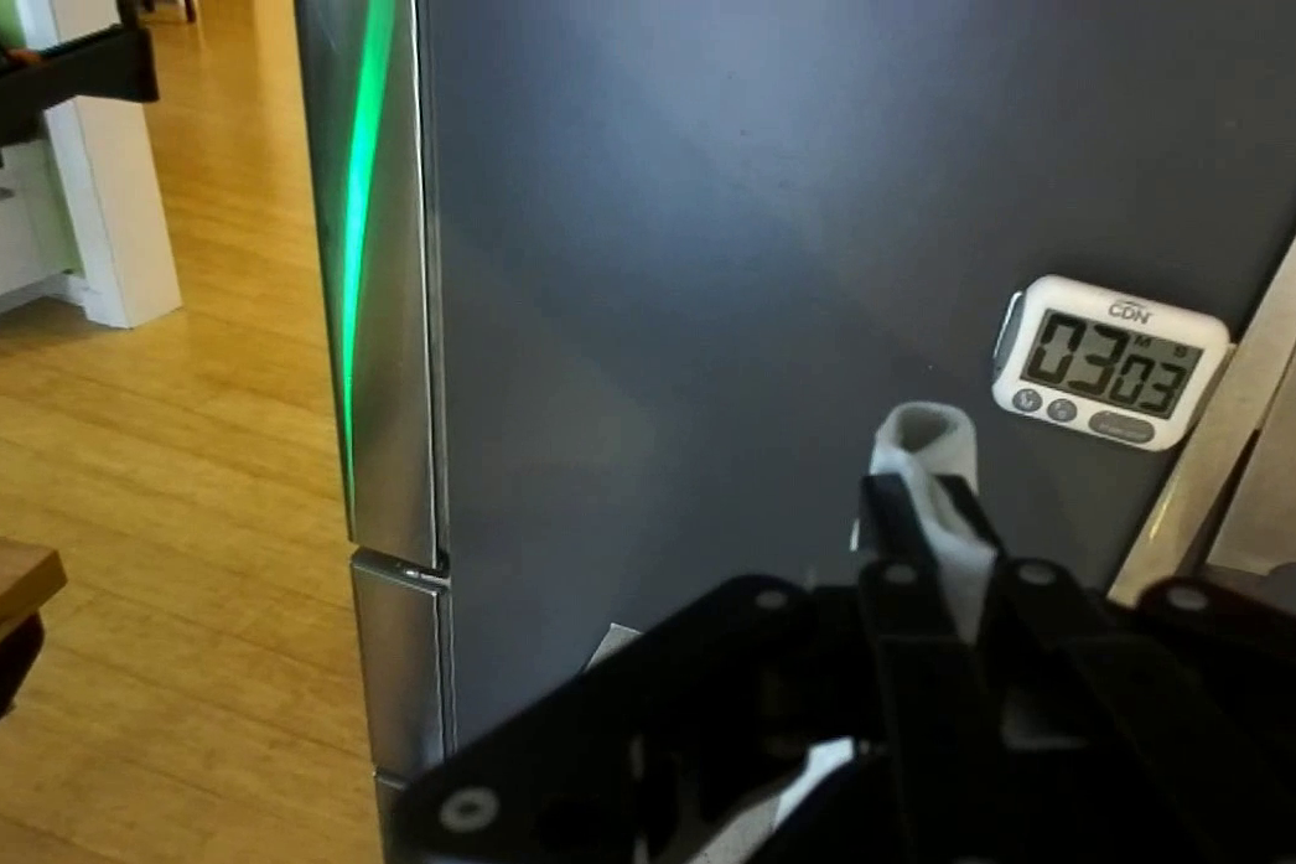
> Work out how far the white timer near <1118, 361> is from the dark panel near <689, 310>. Round it.
That's roughly 0.20 m.
> How far should the jaws open to grab the white timer near <1118, 361>? Round it.
It's about 0.08 m across.
> Which object lies further away from the lens, the white timer near <1118, 361> or the dark panel near <689, 310>?
It would be the dark panel.
